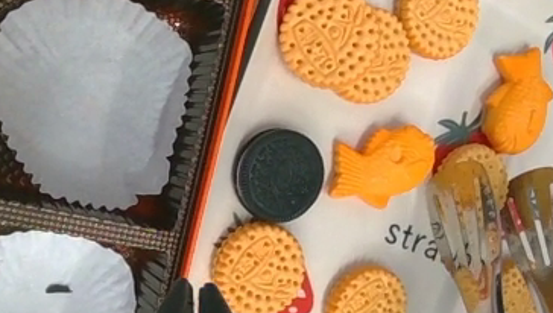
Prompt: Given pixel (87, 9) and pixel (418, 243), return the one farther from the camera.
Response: Farther: pixel (418, 243)

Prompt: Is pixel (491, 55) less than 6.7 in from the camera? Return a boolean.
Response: False

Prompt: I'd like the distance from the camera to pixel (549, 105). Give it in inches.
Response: It's about 16.3 in away.

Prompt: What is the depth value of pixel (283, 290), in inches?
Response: It's 13.0 in away.

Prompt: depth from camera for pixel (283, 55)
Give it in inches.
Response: The depth is 12.7 in.

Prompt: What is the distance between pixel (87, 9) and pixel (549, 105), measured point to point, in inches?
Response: My estimate is 11.1 in.

